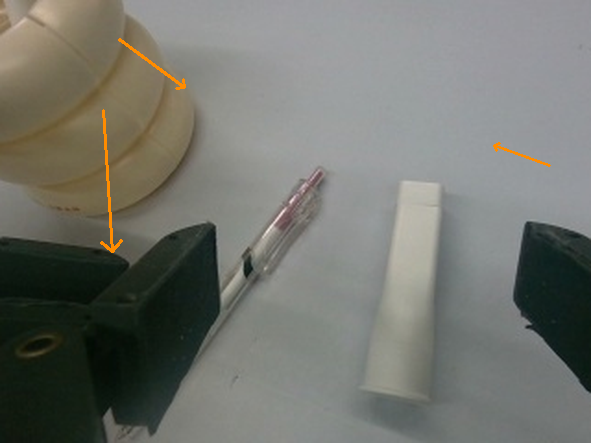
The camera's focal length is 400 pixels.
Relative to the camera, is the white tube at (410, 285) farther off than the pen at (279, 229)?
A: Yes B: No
B: No

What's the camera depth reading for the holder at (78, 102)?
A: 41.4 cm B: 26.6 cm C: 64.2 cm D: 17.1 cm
D: 17.1 cm

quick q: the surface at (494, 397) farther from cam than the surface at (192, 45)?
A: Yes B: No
B: No

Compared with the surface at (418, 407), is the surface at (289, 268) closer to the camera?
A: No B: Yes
A: No

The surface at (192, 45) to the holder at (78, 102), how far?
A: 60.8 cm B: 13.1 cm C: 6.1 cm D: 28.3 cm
B: 13.1 cm

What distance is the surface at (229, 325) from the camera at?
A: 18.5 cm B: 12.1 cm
A: 18.5 cm

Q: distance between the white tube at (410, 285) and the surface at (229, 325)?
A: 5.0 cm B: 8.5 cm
B: 8.5 cm

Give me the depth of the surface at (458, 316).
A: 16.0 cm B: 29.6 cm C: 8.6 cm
A: 16.0 cm

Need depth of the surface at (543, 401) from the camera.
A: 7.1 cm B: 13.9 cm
B: 13.9 cm

